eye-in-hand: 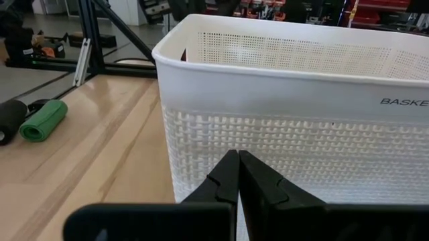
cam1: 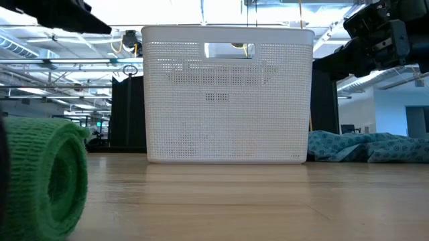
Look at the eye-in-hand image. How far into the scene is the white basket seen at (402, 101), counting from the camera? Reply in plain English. Around 0.095 metres.
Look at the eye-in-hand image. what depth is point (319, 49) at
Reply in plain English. I'd estimate 0.350 metres.
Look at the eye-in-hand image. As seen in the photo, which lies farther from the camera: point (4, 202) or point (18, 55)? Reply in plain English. Point (18, 55) is more distant.
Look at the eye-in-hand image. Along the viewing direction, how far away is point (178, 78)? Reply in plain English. About 0.092 metres.
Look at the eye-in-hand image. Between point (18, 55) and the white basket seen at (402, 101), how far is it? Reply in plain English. They're about 0.885 metres apart.
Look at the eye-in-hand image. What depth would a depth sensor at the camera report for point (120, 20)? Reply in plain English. About 0.595 metres from the camera.
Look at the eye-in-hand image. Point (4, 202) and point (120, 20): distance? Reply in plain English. Close to 0.501 metres.
